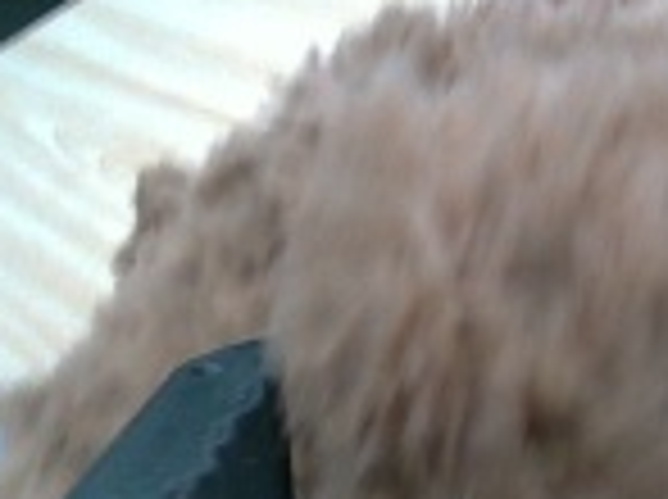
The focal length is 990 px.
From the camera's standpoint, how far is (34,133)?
1.444ft

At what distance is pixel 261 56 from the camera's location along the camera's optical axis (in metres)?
0.428

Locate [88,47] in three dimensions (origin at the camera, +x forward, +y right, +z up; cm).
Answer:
(48.9, -10.9, 9.1)

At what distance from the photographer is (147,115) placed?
0.420 meters

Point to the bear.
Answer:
[556,328]

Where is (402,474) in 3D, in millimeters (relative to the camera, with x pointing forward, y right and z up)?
(90, 6, -21)

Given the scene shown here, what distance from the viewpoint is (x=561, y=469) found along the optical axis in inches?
3.46

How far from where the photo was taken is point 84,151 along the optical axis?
0.415m

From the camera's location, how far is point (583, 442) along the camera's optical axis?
0.088m

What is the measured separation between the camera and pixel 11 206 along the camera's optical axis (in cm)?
40.0

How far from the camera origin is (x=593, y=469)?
8.8 cm
